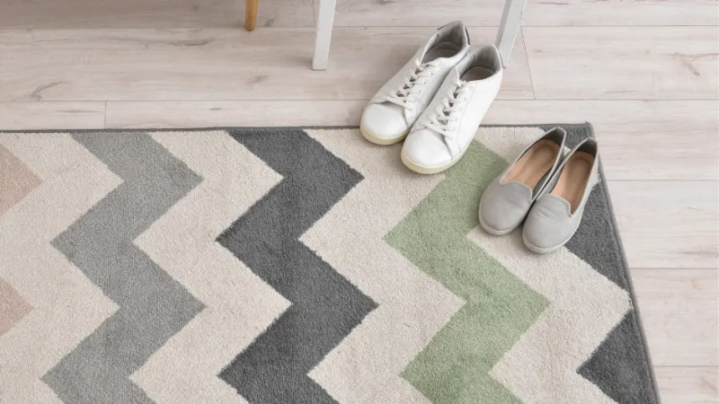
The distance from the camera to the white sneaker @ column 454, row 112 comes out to two hundred seven centimetres.
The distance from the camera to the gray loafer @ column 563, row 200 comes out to two hundred one centimetres.
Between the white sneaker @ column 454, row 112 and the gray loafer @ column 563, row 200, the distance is twenty-six centimetres.
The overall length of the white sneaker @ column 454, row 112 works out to twenty-seven centimetres.
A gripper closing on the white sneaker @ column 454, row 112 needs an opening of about ten centimetres.
